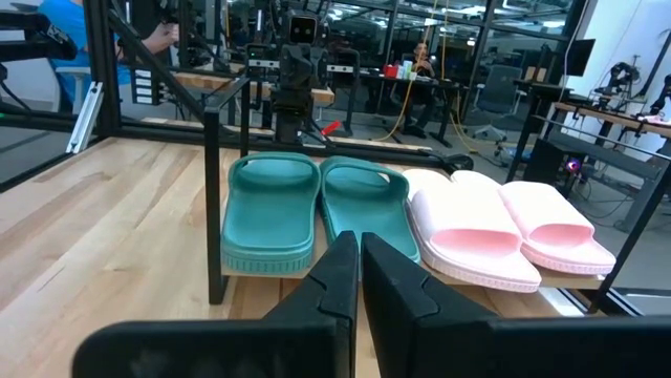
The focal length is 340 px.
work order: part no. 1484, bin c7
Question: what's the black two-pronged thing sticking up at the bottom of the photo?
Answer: the robot's gripper

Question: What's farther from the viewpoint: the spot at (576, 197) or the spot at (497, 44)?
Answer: The spot at (497, 44).

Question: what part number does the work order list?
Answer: the work order lists part number 1484.

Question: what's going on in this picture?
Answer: a robot gripper is facing a small rack holding two pairs of slip-on footwear, one teal and one pink, on a wooden table in a workshop or lab.

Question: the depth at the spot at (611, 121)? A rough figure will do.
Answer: 2.9 m.

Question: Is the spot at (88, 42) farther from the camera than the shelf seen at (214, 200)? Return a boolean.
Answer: True

